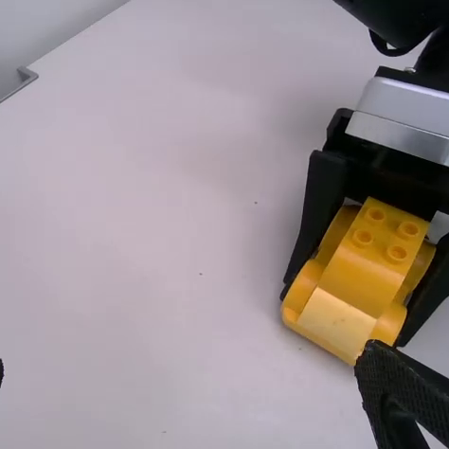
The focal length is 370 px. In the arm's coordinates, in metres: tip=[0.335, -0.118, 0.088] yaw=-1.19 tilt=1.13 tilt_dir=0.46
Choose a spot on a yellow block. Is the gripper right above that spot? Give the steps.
Yellow block: at (366, 265)
Going straight down, the gripper lands at: (215, 437)
Error right in the image ≈ 0.082 m
Error up in the image ≈ 0.063 m
Image right, in the arm's axes = (cos(yaw), sin(yaw)) = (cos(-1.19), sin(-1.19)) = (0.372, -0.928)
Image up, in the arm's axes = (-sin(yaw), cos(yaw)) = (0.928, 0.372)
Move = error right × image right + error up × image up = 0.082 × (0.372, -0.928) + 0.063 × (0.928, 0.372) = (0.089, -0.053) m
Goal = tip + move = (0.335, -0.118) + (0.089, -0.053) = (0.424, -0.171) m
Length of the move = √(0.089² + (-0.053)²) = 0.104 m
Lined up (within 0.02 m)? 0.104 ≥ 0.02, so no
